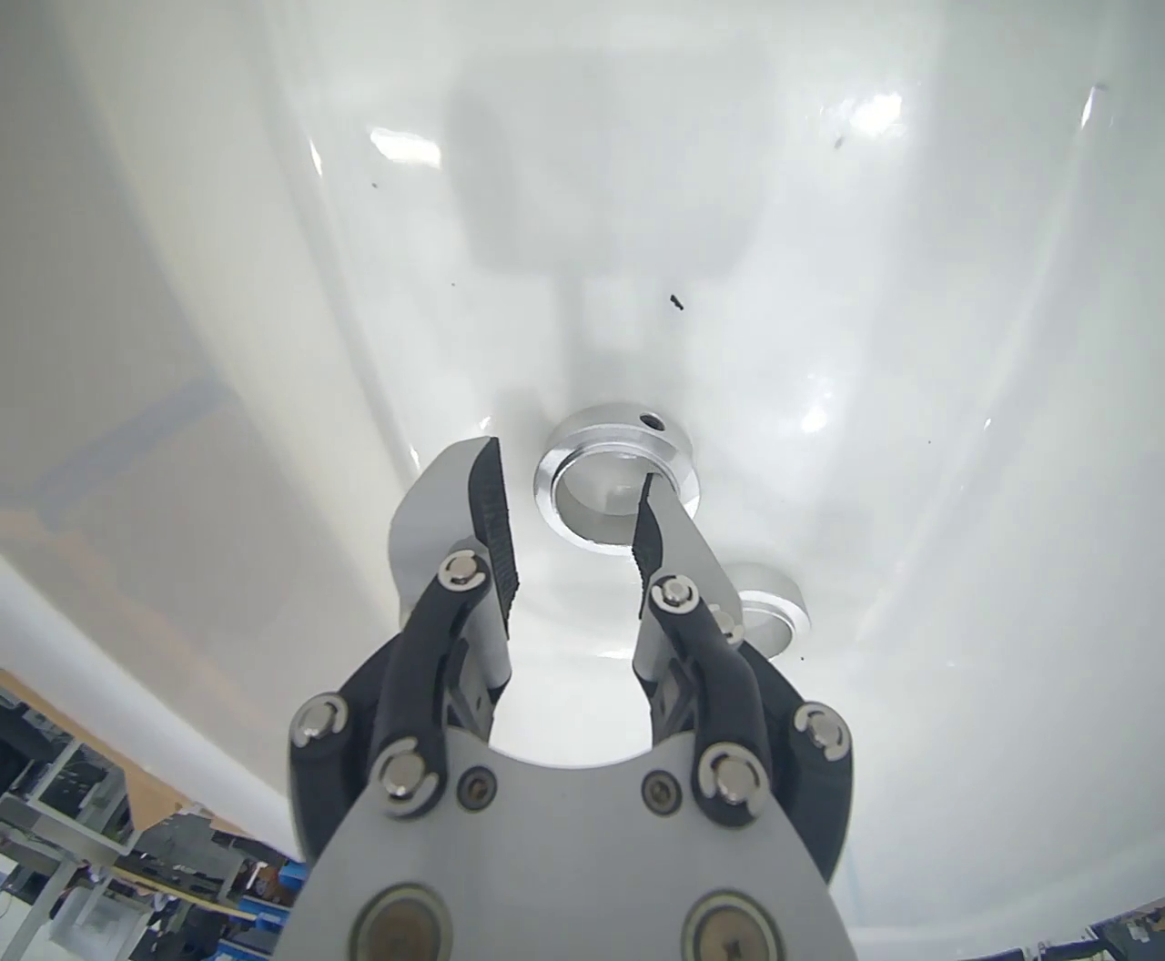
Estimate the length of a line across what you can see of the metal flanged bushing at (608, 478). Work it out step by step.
Actual span ≈ 4.9 cm
Endpoints: (543, 516), (685, 435)
Span in the image = √((685 − 543)² + (516 − 435)²) = 163 px
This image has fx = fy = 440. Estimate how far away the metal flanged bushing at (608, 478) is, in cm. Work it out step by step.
Distance = focal length × actual span ÷ span in the image = 440 × 4.9 ÷ 163 = 13.2 cm
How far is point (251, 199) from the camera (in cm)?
10.5
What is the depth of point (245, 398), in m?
0.141
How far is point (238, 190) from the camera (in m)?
0.104
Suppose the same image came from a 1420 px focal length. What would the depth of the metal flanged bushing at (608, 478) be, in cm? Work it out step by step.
Distance = focal length × actual span ÷ span in the image = 1420 × 4.9 ÷ 163 = 42.7 cm
